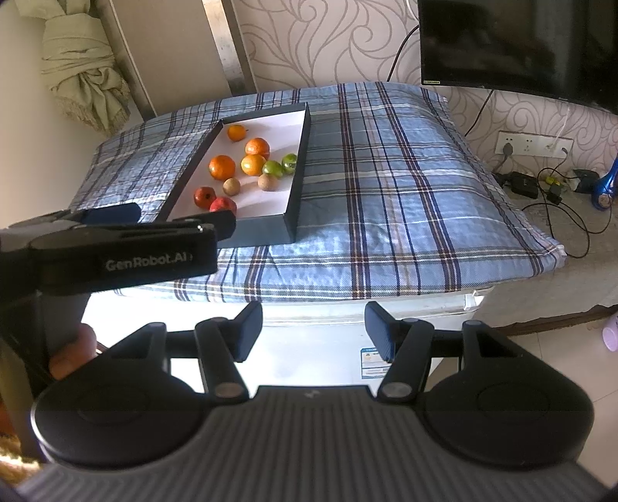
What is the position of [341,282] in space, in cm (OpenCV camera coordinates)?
(2.6, 4.1, 26.3)

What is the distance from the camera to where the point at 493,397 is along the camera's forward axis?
4.6 cm

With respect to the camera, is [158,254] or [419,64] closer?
[158,254]

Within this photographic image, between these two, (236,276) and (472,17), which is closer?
(236,276)

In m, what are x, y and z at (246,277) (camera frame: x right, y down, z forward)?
(-0.067, 0.040, 0.284)

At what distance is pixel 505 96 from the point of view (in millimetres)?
644

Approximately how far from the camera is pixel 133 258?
107 millimetres

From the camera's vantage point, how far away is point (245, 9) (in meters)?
0.56

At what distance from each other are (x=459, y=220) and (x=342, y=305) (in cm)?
15.7

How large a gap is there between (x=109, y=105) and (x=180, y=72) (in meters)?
0.25

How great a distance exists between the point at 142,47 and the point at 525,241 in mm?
990

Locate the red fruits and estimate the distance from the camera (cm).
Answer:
(205,197), 36.1 cm

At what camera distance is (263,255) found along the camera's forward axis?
30.4 cm

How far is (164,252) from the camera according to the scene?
0.12 metres

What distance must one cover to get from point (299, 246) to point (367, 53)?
62.6 cm

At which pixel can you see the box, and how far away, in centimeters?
(297, 170), 35.2 centimeters

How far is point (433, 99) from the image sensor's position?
0.55 meters

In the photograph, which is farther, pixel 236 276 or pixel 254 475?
pixel 236 276

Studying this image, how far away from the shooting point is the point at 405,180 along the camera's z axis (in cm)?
34.7
